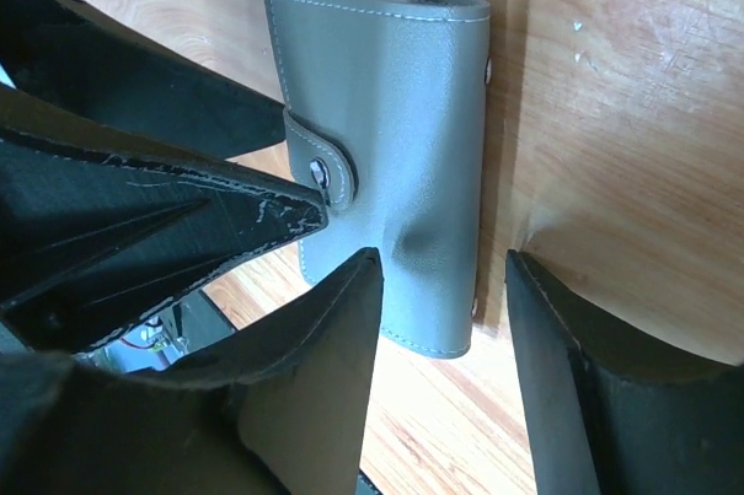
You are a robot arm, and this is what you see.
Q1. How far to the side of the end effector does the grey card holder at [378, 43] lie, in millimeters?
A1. Left: 12 millimeters

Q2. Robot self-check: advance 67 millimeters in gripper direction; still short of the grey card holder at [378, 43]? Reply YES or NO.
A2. NO

